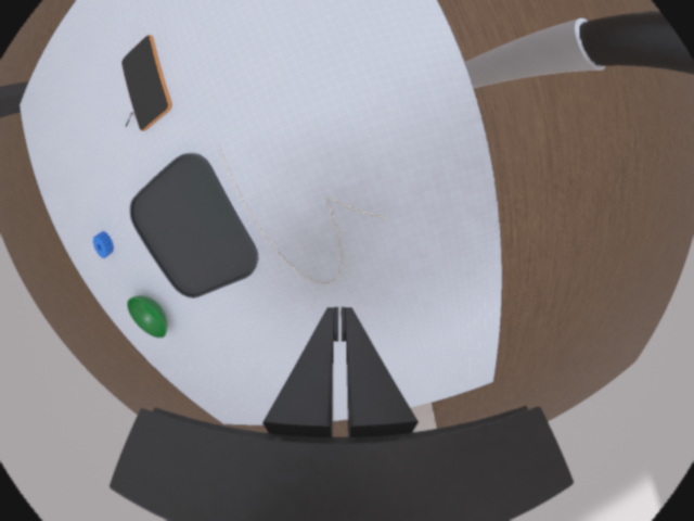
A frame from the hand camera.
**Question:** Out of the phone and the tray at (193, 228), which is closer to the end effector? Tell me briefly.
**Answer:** The tray, it's closer.

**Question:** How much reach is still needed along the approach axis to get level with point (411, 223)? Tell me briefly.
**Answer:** About 203 mm.

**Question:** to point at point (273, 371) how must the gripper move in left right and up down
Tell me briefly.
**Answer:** Go 150 mm left and 363 mm down.

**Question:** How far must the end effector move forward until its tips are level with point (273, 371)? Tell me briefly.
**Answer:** That'd be 217 mm.

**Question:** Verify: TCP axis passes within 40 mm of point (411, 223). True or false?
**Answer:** false

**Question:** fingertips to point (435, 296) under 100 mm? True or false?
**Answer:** false

